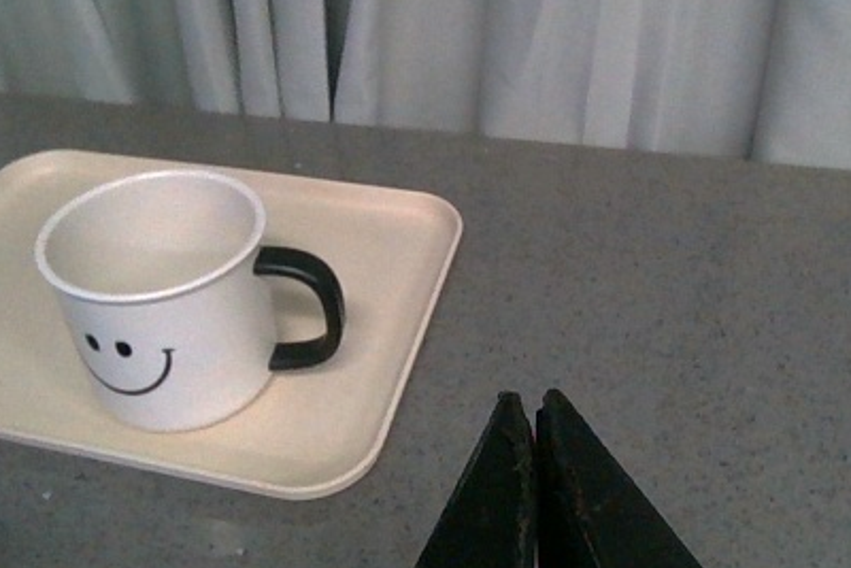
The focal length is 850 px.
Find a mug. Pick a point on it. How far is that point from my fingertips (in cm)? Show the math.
Where the fingertips would meet: at (531, 417), depth ≈ 10.0 cm
Mug: at (154, 260), depth ≈ 40.4 cm
Ahead = object depth - fingertip depth = 40.4 - 10.0 = 30.4 cm
Right of the fingertips ≈ -15.6 cm
Down from the fingertips ≈ -0.7 cm
Total distance = sqrt(ahead^2 + right^2 + down^2) = sqrt(30.4^2 + (-15.6)^2 + (-0.7)^2) = 34.2 cm
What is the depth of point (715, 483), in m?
0.355
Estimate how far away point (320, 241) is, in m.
0.501
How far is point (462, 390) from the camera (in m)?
0.400
